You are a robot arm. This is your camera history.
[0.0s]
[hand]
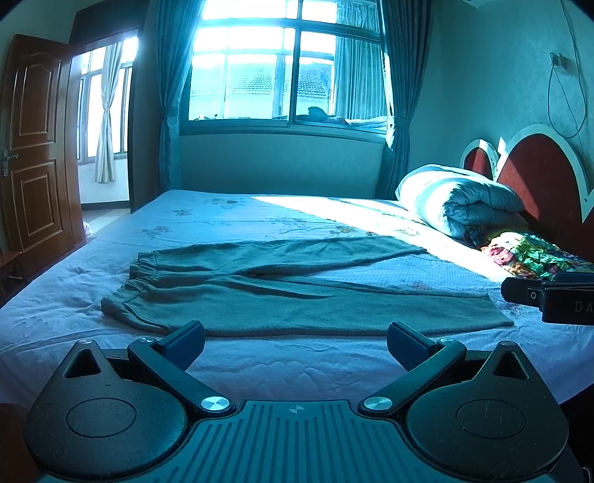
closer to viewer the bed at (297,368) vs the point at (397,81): bed at (297,368)
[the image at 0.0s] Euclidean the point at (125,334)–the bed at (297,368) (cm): 30
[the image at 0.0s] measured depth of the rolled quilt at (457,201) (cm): 101
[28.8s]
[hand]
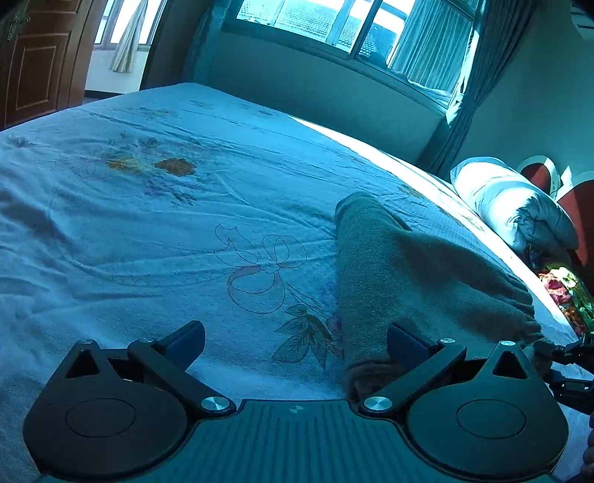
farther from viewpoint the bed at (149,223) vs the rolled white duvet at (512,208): rolled white duvet
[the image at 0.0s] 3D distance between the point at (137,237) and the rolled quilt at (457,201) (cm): 123
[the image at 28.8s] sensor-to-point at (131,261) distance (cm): 19
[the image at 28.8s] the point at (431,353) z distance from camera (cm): 9
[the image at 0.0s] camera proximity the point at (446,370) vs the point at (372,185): point at (446,370)
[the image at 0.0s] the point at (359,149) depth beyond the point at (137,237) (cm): 119
